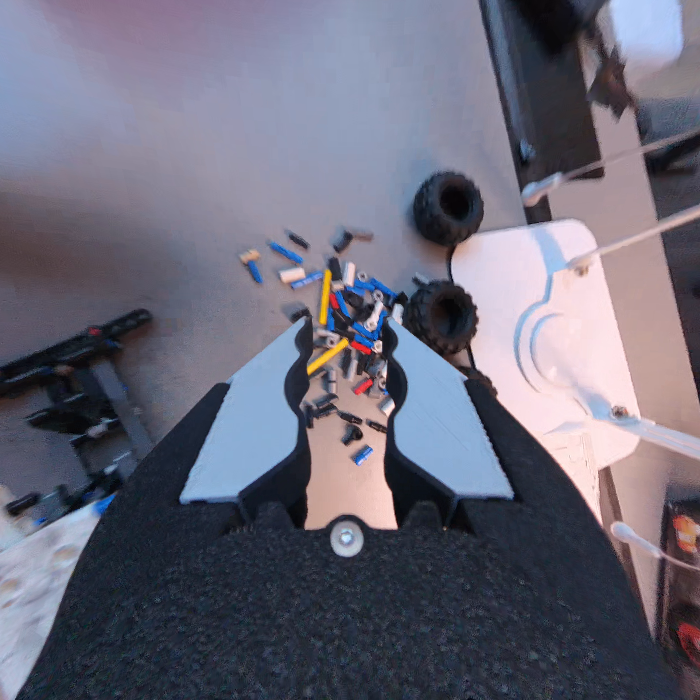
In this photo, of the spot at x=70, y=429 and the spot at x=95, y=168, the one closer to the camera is the spot at x=70, y=429.
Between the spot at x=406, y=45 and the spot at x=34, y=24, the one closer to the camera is the spot at x=34, y=24.
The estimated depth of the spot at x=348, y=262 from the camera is 21.5 cm.
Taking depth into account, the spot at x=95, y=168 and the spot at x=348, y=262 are 16.7 cm apart.
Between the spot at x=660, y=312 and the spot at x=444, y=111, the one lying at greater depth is the spot at x=660, y=312.
